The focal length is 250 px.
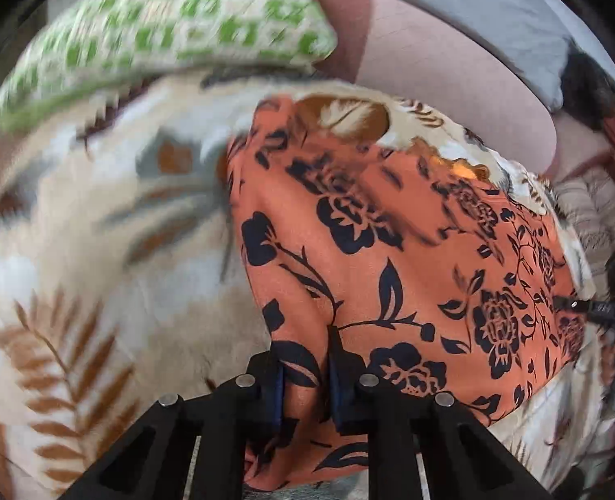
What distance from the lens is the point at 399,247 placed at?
147 mm

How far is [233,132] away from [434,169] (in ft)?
0.62

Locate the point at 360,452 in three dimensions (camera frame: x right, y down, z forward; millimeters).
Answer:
(25, 93, 86)

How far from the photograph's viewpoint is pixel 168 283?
116mm

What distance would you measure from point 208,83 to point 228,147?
0.12 metres

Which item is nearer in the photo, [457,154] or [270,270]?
[270,270]

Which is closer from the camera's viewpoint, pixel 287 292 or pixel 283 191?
pixel 287 292

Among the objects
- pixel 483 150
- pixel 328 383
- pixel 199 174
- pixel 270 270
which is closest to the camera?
pixel 328 383

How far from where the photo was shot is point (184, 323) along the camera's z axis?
10.9 cm

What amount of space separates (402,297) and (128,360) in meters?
0.15

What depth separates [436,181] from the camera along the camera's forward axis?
20.7 cm

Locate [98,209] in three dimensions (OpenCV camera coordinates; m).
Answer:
(-0.141, -0.031, 0.124)

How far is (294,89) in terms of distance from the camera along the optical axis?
0.24 metres

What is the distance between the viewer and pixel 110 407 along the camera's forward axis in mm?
75

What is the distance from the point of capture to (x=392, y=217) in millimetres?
161

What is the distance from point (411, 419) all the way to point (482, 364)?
111mm

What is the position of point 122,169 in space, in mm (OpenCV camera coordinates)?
(-138, -63, 143)

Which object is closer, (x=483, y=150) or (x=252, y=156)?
(x=252, y=156)

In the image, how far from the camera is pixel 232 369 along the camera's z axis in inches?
4.12

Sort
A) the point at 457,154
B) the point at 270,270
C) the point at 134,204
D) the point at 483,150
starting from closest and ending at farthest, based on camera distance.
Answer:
the point at 270,270 < the point at 134,204 < the point at 457,154 < the point at 483,150

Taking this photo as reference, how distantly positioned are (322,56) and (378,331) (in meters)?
0.31

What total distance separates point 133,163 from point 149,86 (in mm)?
132

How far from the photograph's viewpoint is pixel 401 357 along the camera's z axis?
0.12 m
